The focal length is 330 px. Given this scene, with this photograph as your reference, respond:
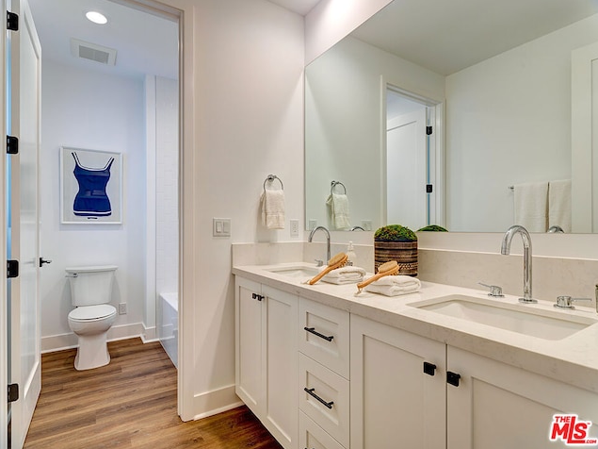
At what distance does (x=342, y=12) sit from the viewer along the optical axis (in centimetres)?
202

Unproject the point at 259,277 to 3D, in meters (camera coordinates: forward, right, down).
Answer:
(1.70, -0.20, 0.27)

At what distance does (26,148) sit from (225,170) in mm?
1003

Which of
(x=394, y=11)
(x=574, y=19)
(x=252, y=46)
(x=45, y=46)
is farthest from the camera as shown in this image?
(x=45, y=46)

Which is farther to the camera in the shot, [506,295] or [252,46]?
[252,46]

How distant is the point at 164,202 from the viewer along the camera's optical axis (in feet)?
10.6

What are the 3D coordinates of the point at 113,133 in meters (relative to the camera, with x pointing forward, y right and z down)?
(3.19, -1.79, -0.87)

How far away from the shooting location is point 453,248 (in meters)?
1.47

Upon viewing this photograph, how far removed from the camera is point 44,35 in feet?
8.25

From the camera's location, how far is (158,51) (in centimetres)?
274

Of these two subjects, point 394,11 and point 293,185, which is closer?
point 394,11

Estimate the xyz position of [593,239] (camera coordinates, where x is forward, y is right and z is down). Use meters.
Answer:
(1.07, 0.96, 0.05)

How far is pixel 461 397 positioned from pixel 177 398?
6.07ft

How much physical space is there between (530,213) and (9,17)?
2.35 m

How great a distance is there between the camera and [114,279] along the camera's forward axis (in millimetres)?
3188

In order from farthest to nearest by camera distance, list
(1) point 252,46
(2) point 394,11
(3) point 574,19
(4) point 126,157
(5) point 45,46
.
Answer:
(4) point 126,157 → (5) point 45,46 → (1) point 252,46 → (2) point 394,11 → (3) point 574,19

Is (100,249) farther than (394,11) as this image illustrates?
Yes

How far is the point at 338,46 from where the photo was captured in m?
2.07

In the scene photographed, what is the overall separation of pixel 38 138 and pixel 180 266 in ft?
4.00

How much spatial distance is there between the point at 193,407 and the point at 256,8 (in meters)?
2.43

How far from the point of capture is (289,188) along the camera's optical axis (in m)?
2.25

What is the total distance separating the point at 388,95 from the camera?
1.80 m

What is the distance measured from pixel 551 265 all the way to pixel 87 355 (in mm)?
3010
